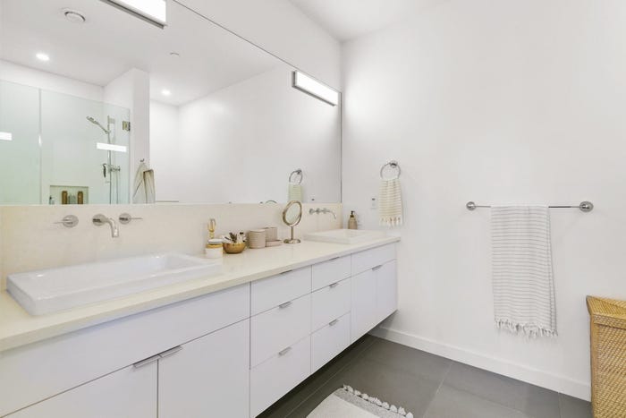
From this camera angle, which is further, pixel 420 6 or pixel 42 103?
pixel 420 6

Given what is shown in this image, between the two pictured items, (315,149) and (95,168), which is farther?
(315,149)

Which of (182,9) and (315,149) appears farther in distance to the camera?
(315,149)

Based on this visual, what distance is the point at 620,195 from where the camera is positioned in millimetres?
1645

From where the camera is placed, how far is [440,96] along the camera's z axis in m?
2.22

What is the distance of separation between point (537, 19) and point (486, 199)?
45.5 inches

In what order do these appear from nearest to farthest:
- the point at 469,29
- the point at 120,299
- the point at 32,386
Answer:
the point at 32,386 < the point at 120,299 < the point at 469,29

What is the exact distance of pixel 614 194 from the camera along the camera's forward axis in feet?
5.43

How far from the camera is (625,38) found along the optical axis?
64.1 inches

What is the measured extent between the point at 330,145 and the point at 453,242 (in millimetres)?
1293

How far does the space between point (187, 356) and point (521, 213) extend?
6.58ft

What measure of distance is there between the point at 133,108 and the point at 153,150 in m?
0.20

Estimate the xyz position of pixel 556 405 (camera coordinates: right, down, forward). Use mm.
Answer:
(1399, 1125, 1700)

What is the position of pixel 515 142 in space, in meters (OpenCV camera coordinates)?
(1.32, -0.43, 1.94)

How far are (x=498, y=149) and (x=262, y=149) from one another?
63.4 inches

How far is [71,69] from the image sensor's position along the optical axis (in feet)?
3.96

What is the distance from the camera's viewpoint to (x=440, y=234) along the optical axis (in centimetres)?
223

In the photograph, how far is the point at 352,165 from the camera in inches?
106

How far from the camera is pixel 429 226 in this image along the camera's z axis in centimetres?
228

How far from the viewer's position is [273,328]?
4.38 feet

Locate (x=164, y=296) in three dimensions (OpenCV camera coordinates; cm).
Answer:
(-46, 27, 92)

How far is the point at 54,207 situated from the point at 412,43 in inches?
99.0

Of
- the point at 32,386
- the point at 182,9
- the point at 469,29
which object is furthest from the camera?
the point at 469,29
